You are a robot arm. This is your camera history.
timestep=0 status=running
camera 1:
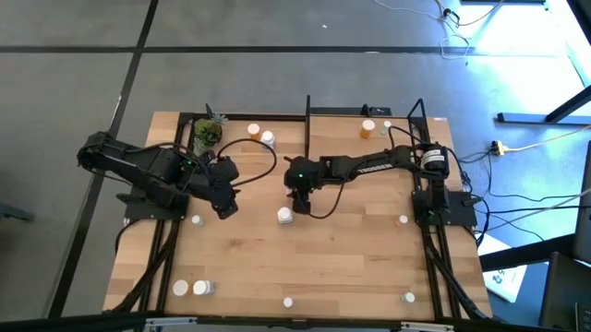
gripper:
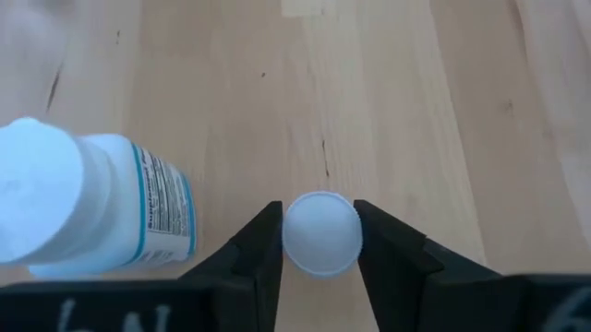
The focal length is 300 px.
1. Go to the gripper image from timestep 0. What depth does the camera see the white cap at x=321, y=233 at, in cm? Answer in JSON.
{"answer_cm": 9.3}
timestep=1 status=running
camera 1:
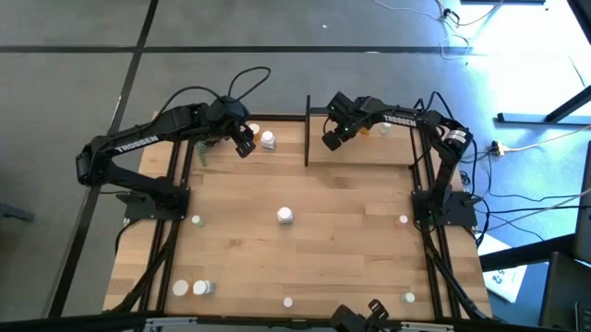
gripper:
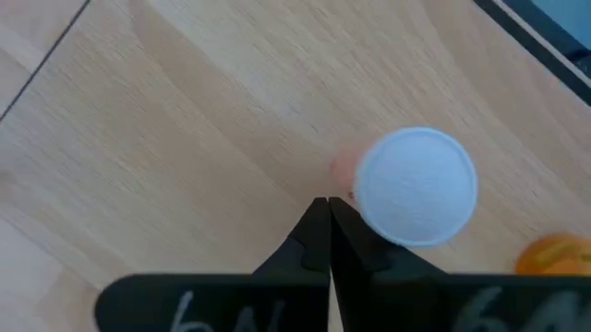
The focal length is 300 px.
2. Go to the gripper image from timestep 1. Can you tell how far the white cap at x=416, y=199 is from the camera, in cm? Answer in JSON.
{"answer_cm": 6.8}
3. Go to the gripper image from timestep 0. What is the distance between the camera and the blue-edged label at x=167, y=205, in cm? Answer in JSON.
{"answer_cm": 12.8}
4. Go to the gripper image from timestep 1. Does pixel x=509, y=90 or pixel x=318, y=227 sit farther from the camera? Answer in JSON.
{"answer": "pixel x=509, y=90"}
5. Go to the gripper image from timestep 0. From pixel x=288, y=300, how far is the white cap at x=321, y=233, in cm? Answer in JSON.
{"answer_cm": 6.9}
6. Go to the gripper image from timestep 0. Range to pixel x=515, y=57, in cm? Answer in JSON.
{"answer_cm": 17.3}
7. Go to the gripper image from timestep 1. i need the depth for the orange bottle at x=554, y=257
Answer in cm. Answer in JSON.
{"answer_cm": 12.4}
